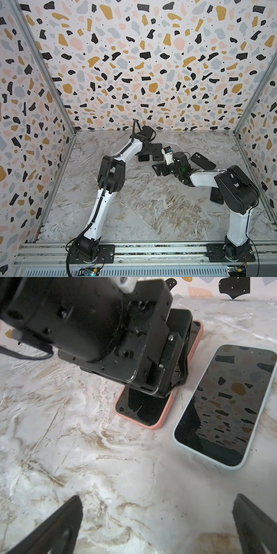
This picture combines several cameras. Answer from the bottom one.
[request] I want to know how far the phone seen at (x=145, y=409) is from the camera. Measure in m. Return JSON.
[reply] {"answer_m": 0.196}
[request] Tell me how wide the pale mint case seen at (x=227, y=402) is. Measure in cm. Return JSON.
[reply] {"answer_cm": 7.2}
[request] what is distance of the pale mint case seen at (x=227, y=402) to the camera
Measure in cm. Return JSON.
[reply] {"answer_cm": 17.0}
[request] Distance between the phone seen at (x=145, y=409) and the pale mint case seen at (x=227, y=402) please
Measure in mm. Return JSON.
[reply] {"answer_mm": 96}
